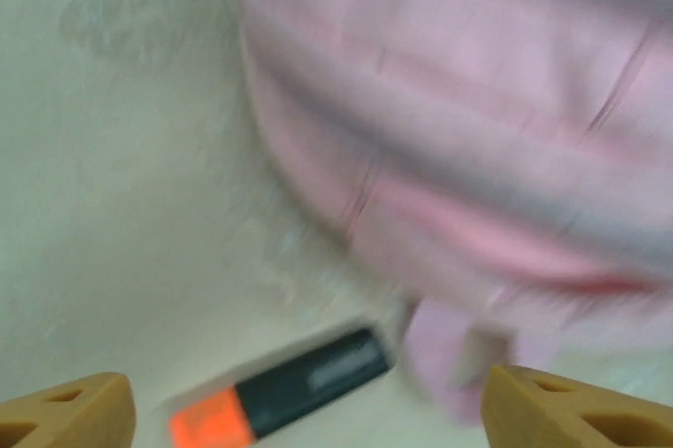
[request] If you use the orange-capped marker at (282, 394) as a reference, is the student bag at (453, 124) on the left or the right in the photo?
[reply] right
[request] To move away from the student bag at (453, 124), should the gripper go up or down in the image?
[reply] down
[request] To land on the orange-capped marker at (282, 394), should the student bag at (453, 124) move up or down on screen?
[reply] down
